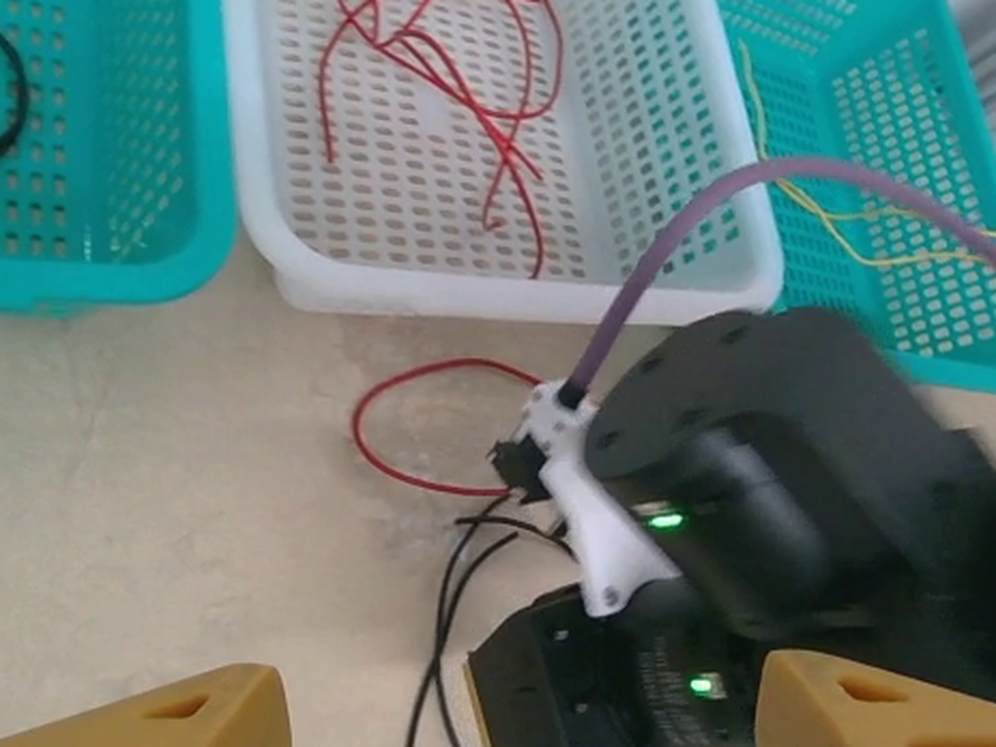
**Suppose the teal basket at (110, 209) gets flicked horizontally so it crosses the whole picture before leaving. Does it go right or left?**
right

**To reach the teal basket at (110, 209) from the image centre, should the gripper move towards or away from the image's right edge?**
away from

